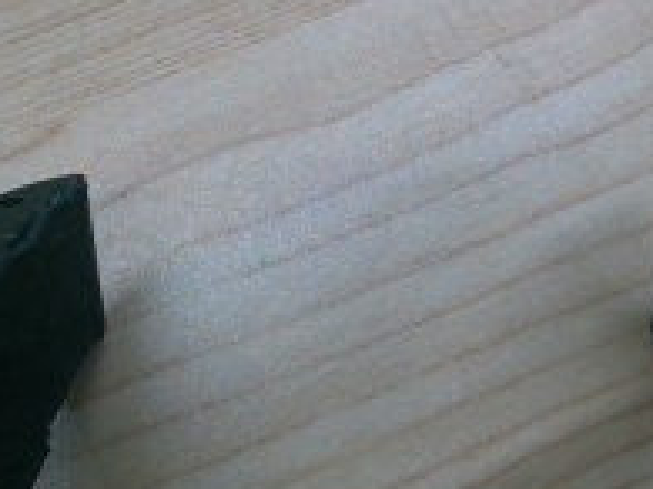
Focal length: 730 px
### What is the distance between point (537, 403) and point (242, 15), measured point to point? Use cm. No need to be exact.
About 8cm.

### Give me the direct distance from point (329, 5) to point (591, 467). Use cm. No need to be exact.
About 8cm.

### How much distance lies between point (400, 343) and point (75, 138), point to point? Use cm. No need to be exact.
About 6cm.

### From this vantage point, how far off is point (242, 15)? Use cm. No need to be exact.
About 12cm.

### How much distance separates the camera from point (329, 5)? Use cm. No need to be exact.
About 13cm.

